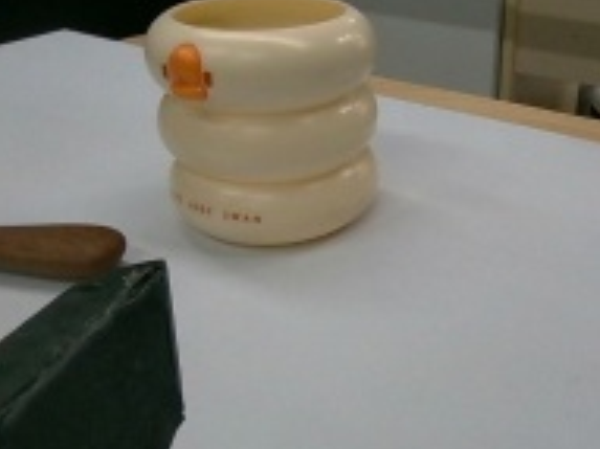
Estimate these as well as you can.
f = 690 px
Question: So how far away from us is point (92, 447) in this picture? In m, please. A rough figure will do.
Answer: around 0.07 m

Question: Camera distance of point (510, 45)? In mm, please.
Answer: around 1504 mm

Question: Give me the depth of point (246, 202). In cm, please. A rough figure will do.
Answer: around 31 cm

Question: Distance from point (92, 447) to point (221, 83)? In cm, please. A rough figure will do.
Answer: around 23 cm

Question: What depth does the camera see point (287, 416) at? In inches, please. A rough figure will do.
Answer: around 9 in

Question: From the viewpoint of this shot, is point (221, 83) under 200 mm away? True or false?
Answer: false

